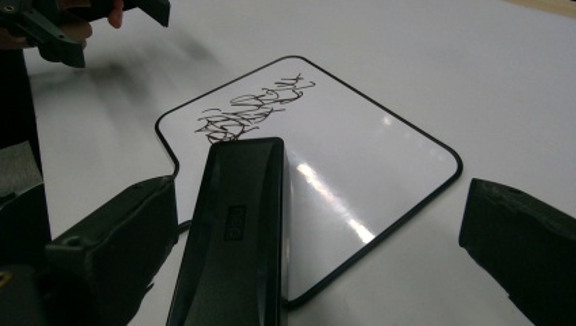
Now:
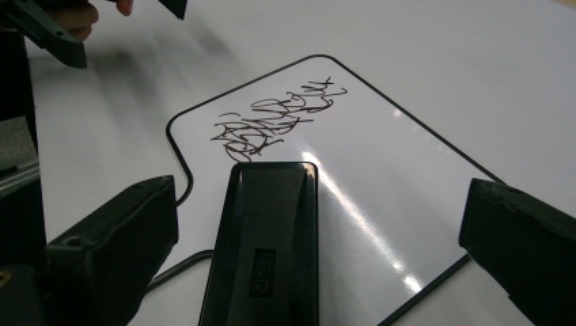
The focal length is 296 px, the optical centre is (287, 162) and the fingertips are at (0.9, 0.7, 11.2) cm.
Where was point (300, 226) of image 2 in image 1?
[267, 184]
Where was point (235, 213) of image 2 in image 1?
[213, 180]
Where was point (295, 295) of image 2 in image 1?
[262, 238]
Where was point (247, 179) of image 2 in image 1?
[223, 154]
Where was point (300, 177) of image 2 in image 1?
[268, 148]
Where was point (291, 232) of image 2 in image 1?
[259, 191]
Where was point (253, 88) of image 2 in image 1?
[232, 87]
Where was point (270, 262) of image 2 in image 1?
[241, 214]
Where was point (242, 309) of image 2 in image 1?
[217, 250]
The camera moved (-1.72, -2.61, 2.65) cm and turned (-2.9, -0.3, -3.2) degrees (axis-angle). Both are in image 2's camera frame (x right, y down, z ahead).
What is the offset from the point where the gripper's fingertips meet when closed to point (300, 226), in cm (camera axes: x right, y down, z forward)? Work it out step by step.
Same point in image 1: (267, 184)
Lens distortion: small
With the camera's turn undone = (267, 184) rotated by (2.9, 0.3, 3.2) degrees = (268, 168)
Parallax in y = 168 − 226 = -58 px
Pixels from centre = 168 − 162 = 6 px
Depth = (focal length × move down − pixels from centre × move ahead) / parallax = (296 × (-2.61) − 6 × 2.65) / (-58) = (-772.56 − 15.9) / (-58) = -788.46 / (-58) = 13.6 cm
Right of the camera = (x − centre x) × depth / focal length = (300 − 287) × 13.6 / 296 = 0.6 cm
Down from the camera = (y − centre y) × depth / focal length = (226 − 162) × 13.6 / 296 = 2.9 cm
From the fingertips = (right, down, depth) − fingertips = (0.6, 2.9, 13.6) − (0.9, 0.7, 11.2) = (-0.3, 2.2, 2.4) cm
Would the fingertips close on that exact spot? no
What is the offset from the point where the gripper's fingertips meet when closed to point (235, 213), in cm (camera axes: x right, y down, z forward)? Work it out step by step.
Same point in image 1: (213, 180)
Lens distortion: small
With the camera's turn undone = (213, 180) rotated by (2.9, 0.3, 3.2) degrees = (214, 161)
Parallax in y = 161 − 213 = -52 px
Pixels from centre = 161 − 162 = -1 px
Depth = (focal length × move down − pixels from centre × move ahead) / parallax = (296 × (-2.61) − (-1) × 2.65) / (-52) = (-772.56 − (-2.65)) / (-52) = -769.91 / (-52) = 14.8 cm
Right of the camera = (x − centre x) × depth / focal length = (235 − 287) × 14.8 / 296 = -2.6 cm
Down from the camera = (y − centre y) × depth / focal length = (213 − 162) × 14.8 / 296 = 2.6 cm
From the fingertips = (right, down, depth) − fingertips = (-2.6, 2.6, 14.8) − (0.9, 0.7, 11.2) = (-3.5, 1.9, 3.6) cm
Would the fingertips close on that exact spot? no
